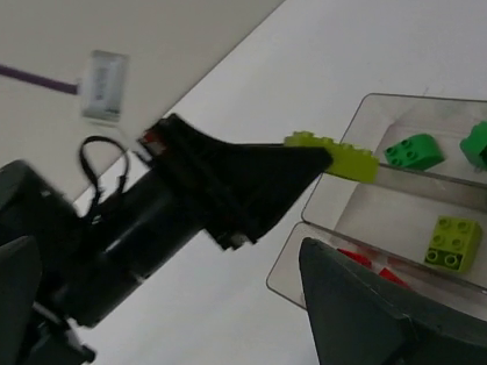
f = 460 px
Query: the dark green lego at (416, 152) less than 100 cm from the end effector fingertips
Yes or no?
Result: Yes
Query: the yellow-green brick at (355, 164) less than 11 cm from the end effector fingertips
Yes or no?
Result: No
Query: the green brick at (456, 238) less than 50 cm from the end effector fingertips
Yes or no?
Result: Yes
